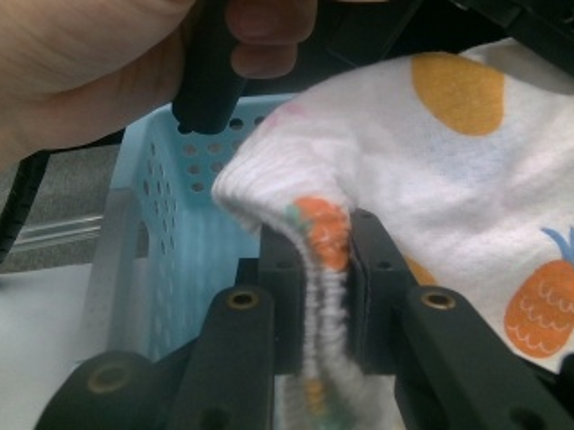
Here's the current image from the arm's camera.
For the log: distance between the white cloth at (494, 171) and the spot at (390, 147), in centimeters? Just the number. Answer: 2.9
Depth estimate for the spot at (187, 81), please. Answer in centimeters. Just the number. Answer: 13.9
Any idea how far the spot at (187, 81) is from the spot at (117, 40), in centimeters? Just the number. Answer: 4.3
